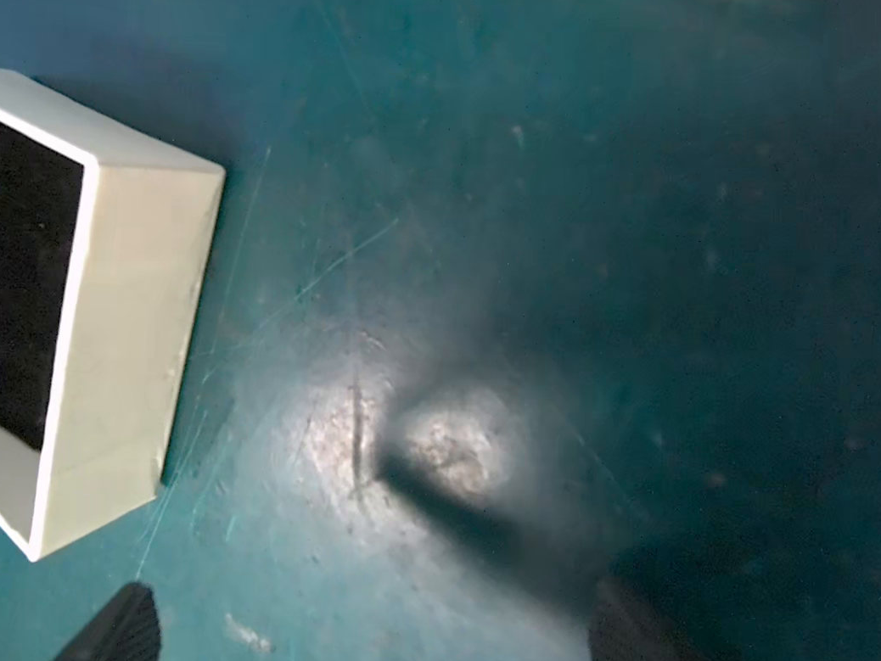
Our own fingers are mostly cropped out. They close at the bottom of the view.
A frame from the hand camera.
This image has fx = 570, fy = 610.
What's the horizontal offset of the white box seen at x=53, y=491 from the tool tip in this view?
A: 6.4 cm left
B: 6.4 cm right
A
